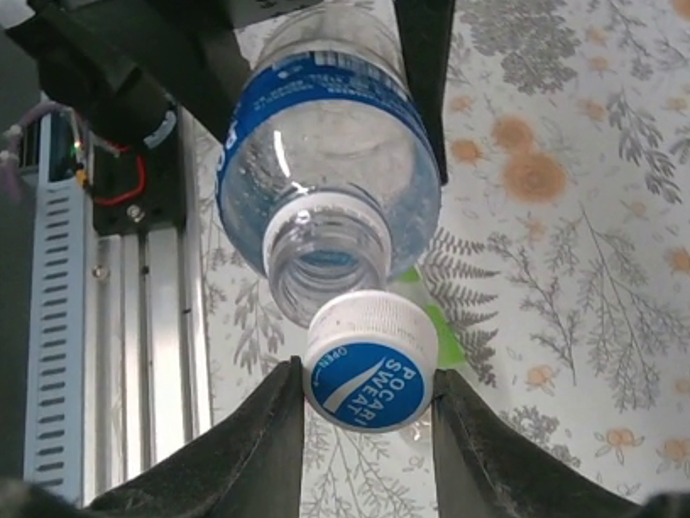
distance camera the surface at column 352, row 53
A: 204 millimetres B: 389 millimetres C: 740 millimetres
A

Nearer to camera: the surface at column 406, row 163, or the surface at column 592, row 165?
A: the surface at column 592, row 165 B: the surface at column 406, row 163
B

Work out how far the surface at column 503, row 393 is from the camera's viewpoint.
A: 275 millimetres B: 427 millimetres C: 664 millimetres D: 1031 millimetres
B

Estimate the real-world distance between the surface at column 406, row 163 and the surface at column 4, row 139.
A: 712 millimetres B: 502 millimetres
B

